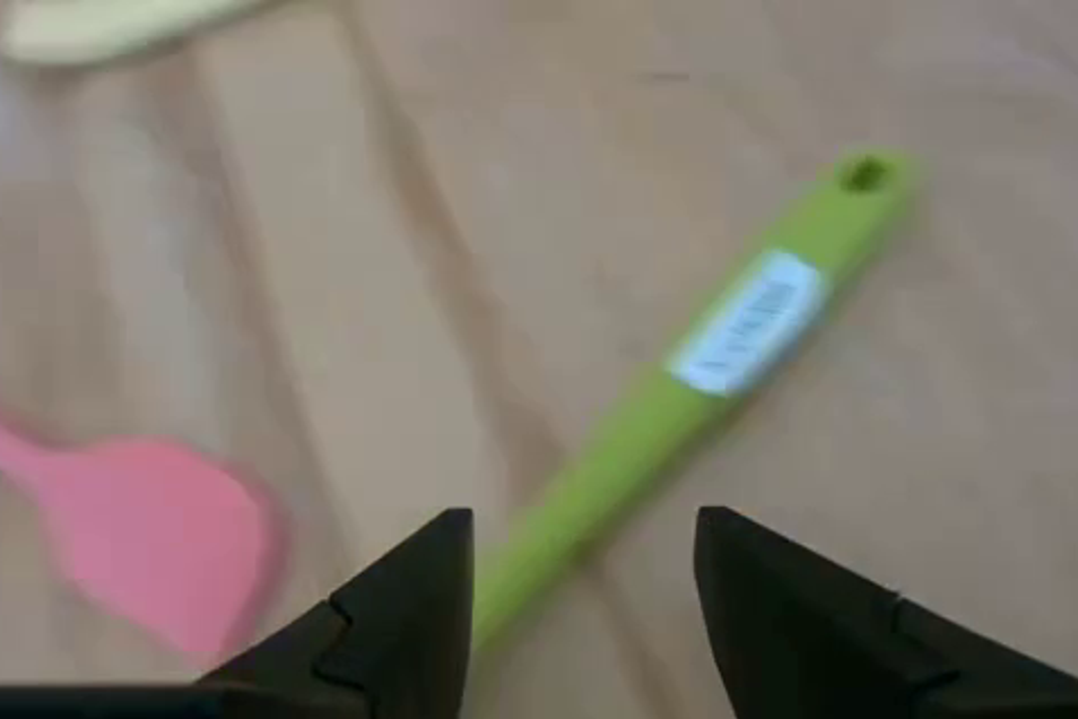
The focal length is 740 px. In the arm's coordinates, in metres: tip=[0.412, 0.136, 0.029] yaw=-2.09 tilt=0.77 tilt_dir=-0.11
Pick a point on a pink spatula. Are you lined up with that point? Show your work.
Pink spatula: at (159, 523)
Spot straight below the gripper: (628, 560)
Error right in the picture ≈ -0.106 m
Error up in the picture ≈ 0.012 m
Picture right, in the arm's axes = (cos(yaw), sin(yaw)) = (cos(-2.09), sin(-2.09)) = (-0.496, -0.868)
Picture up, in the arm's axes = (-sin(yaw), cos(yaw)) = (0.868, -0.496)
Move = error right × picture right + error up × picture up = -0.106 × (-0.496, -0.868) + 0.012 × (0.868, -0.496) = (0.063, 0.086) m
New position = tip + move = (0.412, 0.136) + (0.063, 0.086) = (0.475, 0.222) m
Length of the move = √(0.063² + 0.086²) = 0.107 m
Lined up (within 0.02 m)? 0.107 ≥ 0.02, so no
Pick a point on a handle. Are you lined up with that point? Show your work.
Handle: at (792, 274)
Spot straight below the gripper: (628, 560)
Error right in the picture ≈ 0.034 m
Error up in the picture ≈ 0.046 m
Picture right, in the arm's axes = (cos(yaw), sin(yaw)) = (cos(-2.09), sin(-2.09)) = (-0.496, -0.868)
Picture up, in the arm's axes = (-sin(yaw), cos(yaw)) = (0.868, -0.496)
Move = error right × picture right + error up × picture up = 0.034 × (-0.496, -0.868) + 0.046 × (0.868, -0.496) = (0.023, -0.052) m
New position = tip + move = (0.412, 0.136) + (0.023, -0.052) = (0.435, 0.084) m
Length of the move = √(0.023² + (-0.052)²) = 0.057 m
Lined up (within 0.02 m)? 0.057 ≥ 0.02, so no
